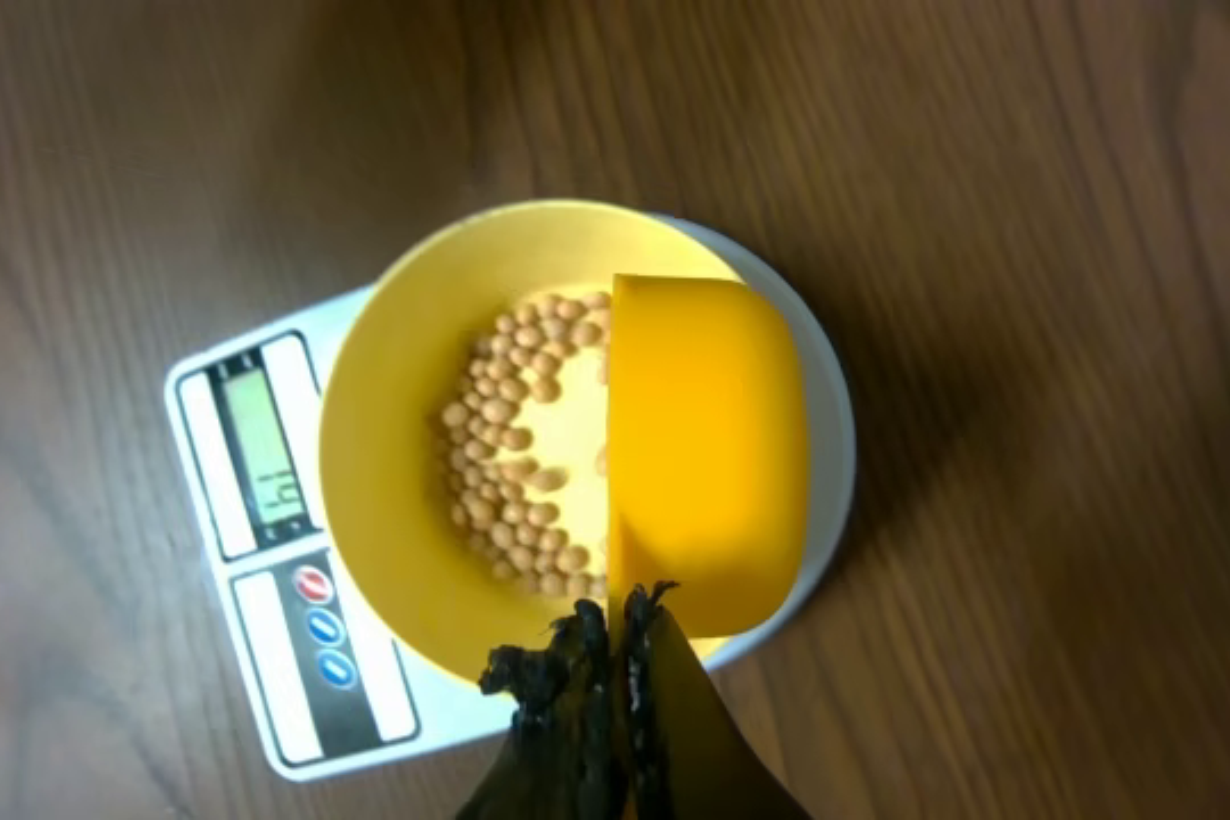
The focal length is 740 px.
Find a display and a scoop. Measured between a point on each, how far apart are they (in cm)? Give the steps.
Display: pixel (249, 395), depth: about 25.4 cm
Scoop: pixel (704, 411), depth: about 11.5 cm
Difference in the image plane: about 13.6 cm
Depth difference = 25.4 - 11.5 = 13.9 cm
Straight-line distance = sqrt(difference in the image plane^2 + depth difference^2) = sqrt(13.6^2 + 13.9^2) = 19.4 cm
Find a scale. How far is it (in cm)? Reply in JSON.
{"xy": [361, 707], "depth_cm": 24.4}
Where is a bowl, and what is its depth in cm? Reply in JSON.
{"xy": [527, 249], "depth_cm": 19.1}
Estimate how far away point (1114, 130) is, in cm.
24.2
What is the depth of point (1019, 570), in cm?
24.1
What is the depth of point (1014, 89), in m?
0.246
